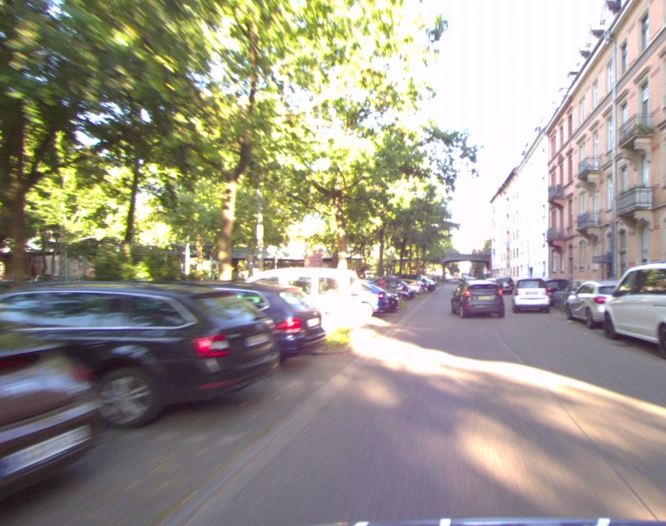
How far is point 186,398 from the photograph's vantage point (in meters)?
5.13

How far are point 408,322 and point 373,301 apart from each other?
1515 millimetres

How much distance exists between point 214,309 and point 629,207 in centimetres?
2208

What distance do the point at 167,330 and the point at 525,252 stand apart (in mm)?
58666

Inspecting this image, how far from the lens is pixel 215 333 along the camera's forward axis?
5.37 meters

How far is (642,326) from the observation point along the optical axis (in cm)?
850

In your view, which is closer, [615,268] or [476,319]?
[476,319]

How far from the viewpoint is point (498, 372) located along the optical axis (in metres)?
7.62

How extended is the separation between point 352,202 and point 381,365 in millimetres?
14322

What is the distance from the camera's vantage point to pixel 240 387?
5347 millimetres

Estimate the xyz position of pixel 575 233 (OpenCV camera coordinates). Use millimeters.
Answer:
(18906, -2368, 33332)

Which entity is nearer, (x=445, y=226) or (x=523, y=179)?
(x=445, y=226)

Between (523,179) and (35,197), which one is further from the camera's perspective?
(523,179)

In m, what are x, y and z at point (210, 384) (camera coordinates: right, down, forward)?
(-1.16, 1.25, 5.18)

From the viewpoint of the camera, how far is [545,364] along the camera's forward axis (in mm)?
8146

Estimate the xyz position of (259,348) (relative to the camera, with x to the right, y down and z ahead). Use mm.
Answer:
(-778, 1015, 5868)

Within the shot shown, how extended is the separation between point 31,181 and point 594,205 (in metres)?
29.5

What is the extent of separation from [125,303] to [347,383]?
3.60m

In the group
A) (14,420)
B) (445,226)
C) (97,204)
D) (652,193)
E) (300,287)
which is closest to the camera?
(14,420)

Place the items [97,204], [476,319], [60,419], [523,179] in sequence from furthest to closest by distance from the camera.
[523,179], [97,204], [476,319], [60,419]

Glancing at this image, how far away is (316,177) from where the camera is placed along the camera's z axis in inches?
988

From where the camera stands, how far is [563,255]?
3840cm

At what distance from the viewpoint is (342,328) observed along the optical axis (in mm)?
12276
